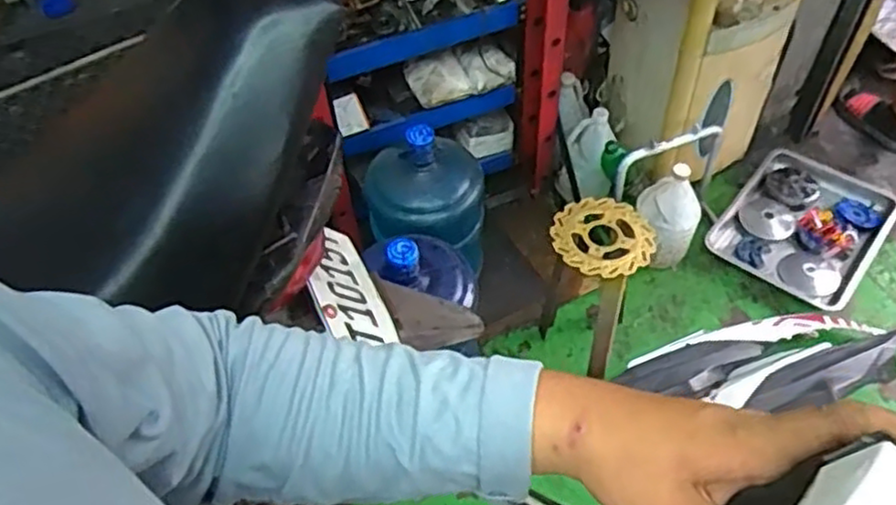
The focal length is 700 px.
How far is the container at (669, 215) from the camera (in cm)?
167.0
